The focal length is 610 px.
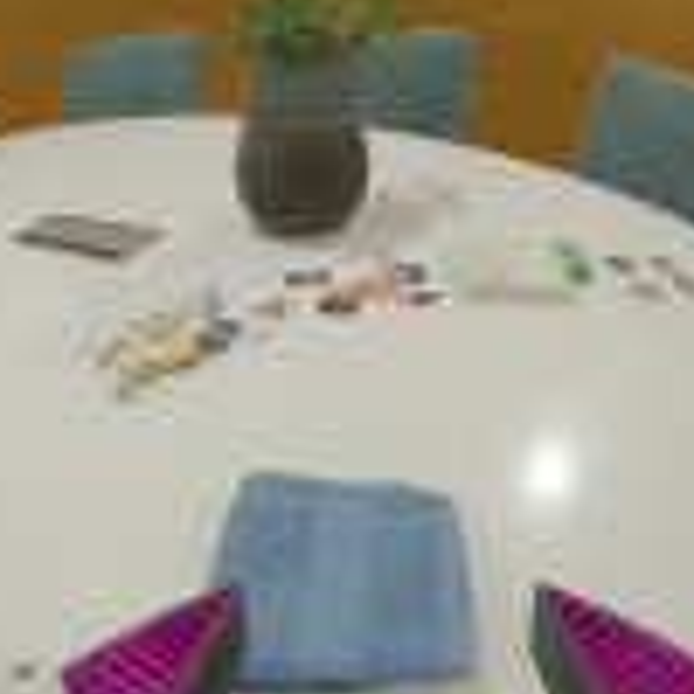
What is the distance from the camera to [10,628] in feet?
1.271

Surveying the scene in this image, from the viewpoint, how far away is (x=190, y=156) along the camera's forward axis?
4.201 ft

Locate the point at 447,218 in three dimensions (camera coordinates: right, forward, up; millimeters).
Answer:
(162, 968, 211)

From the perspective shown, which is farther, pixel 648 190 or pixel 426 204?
pixel 648 190

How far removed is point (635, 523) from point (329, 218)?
1.952 feet

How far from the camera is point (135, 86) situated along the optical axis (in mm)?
1789

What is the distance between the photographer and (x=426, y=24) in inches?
103.37

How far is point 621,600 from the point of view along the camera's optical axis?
0.406m

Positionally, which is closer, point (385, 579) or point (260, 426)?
point (385, 579)

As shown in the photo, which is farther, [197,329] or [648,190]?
[648,190]

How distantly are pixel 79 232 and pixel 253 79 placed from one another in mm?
411

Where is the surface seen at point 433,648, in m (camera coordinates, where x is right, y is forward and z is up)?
(0.050, 0.333, -0.182)

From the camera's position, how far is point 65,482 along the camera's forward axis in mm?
516

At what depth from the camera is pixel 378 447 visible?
553mm

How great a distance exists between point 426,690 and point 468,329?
438mm

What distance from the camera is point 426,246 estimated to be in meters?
0.880

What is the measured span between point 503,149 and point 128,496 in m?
2.726

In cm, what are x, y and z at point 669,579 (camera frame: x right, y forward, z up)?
(25.8, 41.5, -18.8)

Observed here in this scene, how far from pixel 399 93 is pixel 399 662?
5.289 feet

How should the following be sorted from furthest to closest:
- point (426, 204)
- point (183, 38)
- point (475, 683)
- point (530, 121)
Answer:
point (530, 121), point (183, 38), point (426, 204), point (475, 683)

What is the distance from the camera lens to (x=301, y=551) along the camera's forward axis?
41.2 centimetres

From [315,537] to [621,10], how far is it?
2690mm

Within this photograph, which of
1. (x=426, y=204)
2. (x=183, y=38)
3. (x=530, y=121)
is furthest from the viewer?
(x=530, y=121)
